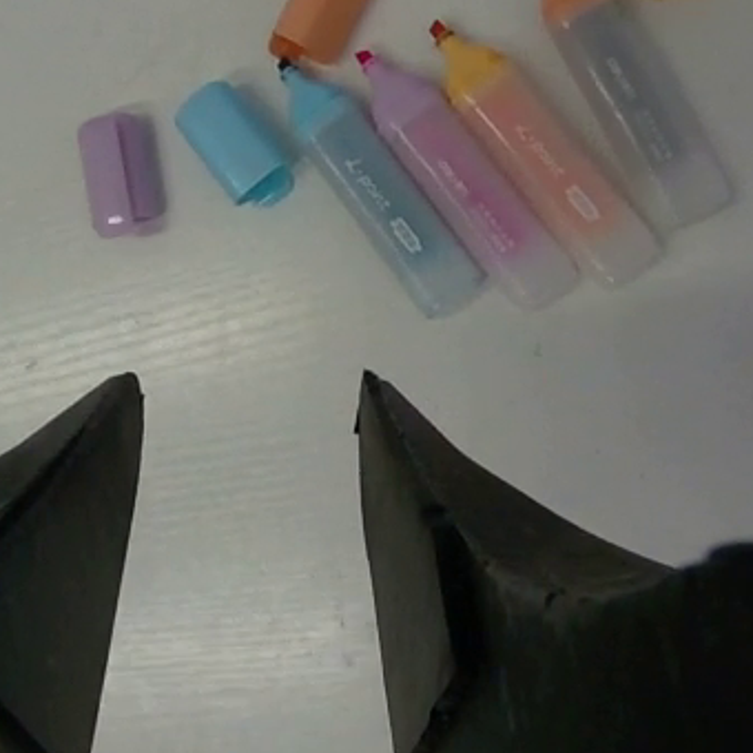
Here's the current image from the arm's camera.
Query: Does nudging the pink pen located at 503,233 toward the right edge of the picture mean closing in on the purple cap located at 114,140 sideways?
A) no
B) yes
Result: A
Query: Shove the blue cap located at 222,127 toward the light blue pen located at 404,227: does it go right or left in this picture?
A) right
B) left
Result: A
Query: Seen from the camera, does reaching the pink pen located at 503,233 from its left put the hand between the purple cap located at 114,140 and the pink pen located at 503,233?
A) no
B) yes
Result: B
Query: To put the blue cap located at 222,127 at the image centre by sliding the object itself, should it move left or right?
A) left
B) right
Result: B
